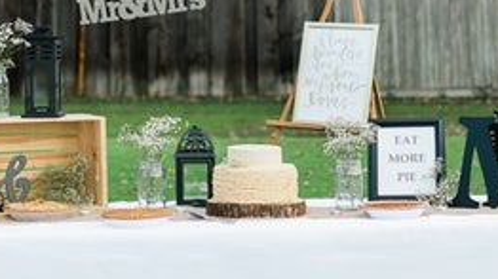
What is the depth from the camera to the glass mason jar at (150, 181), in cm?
497.7
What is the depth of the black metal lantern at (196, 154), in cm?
530.5
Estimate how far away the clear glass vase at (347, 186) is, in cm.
507.4
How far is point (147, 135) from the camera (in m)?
5.059
